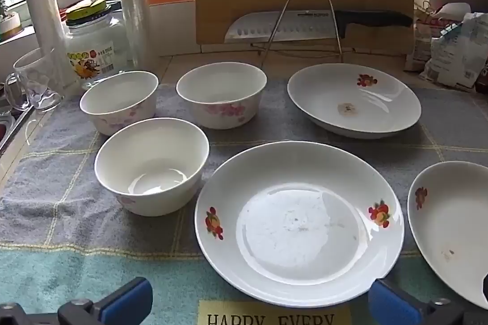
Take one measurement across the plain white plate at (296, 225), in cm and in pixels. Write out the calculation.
Physical span ≈ 17.5 cm
Opposite edges: (195, 224), (403, 224)
Span in the image = 403 − 195 = 208 px
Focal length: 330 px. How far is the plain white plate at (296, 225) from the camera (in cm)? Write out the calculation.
Depth = focal length × physical span / span in the image = 330 × 17.5 / 208 = 27.8 cm
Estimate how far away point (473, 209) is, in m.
0.305
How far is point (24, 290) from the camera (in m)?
0.250
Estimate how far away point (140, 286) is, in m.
0.133
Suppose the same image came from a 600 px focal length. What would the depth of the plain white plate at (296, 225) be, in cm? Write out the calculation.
Depth = focal length × physical span / span in the image = 600 × 17.5 / 208 = 50.5 cm
